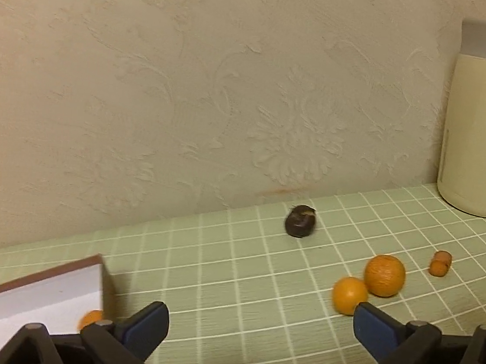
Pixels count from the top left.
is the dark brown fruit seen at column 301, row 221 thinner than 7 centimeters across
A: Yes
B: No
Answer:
A: Yes
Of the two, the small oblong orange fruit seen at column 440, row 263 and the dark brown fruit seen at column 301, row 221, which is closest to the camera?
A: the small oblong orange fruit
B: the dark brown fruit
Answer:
A: the small oblong orange fruit
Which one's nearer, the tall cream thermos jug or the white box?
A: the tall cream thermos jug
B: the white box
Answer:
B: the white box
